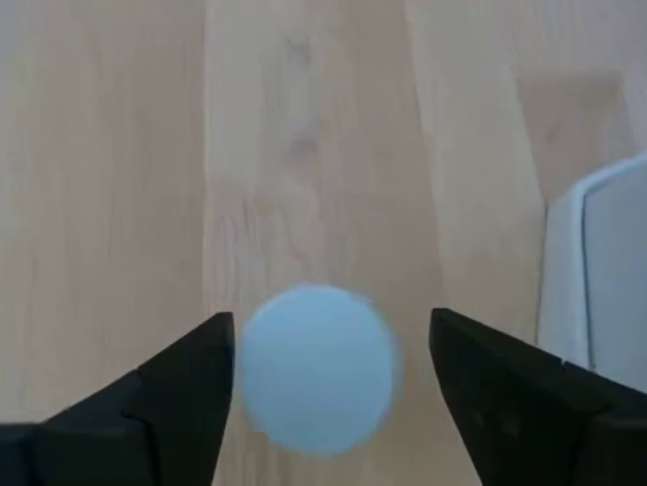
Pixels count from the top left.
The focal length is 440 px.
the white pill bottle near 318,365 camera range - 9 centimeters
deeper of the spot at 22,84 and the spot at 3,338 - The spot at 22,84
straight-line distance the spot at 339,100 to the white pill bottle near 318,365 - 13 centimeters
the spot at 352,375 z-depth - 9 centimeters
viewer distance to the spot at 107,396 - 6 centimeters
the spot at 209,29 distance to camera - 20 centimeters
the spot at 339,100 depth from viewpoint - 19 centimeters
depth at the spot at 511,263 - 18 centimeters
